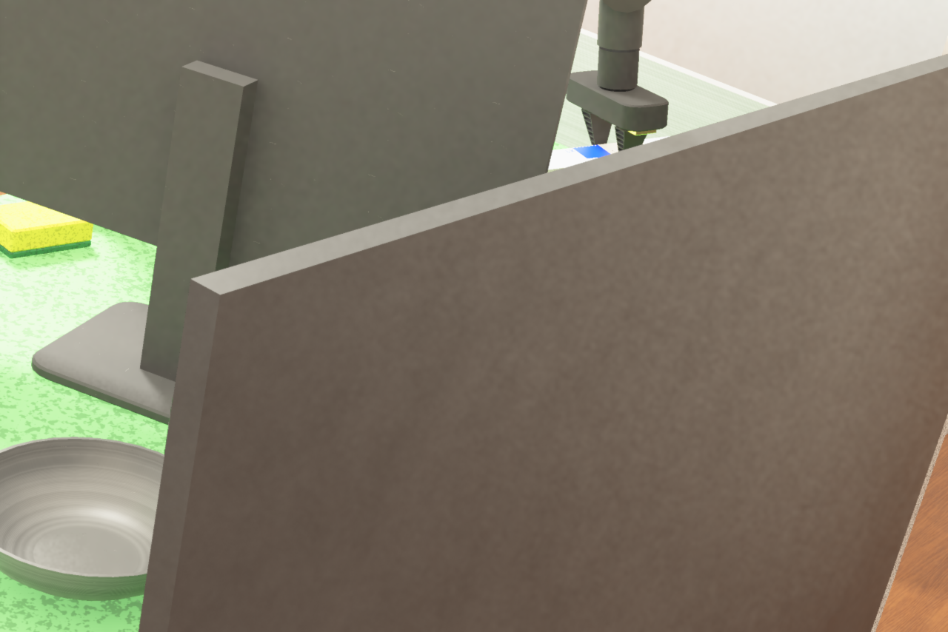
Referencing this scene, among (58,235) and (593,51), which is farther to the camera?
(593,51)

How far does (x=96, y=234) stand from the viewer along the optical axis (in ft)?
5.79

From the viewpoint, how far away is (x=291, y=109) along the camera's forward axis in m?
1.41

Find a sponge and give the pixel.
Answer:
(40, 230)

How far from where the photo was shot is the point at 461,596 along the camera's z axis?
121.4 centimetres

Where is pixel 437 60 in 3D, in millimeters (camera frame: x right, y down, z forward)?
(-28, -194, 1352)

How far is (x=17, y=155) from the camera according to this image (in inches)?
59.65

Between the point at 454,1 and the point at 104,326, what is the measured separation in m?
0.46

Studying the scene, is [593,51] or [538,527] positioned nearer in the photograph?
[538,527]

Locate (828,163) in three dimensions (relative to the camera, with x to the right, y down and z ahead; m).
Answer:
(0.287, -0.123, 1.443)

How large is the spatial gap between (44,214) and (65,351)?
245mm

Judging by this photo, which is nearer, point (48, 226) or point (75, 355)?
point (75, 355)

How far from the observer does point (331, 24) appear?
1373 mm

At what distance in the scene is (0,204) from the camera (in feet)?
5.85

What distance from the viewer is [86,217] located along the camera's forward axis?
4.959 feet

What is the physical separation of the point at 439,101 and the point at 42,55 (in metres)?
0.35

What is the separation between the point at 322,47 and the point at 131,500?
1.233 ft

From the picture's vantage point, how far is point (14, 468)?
1286 millimetres
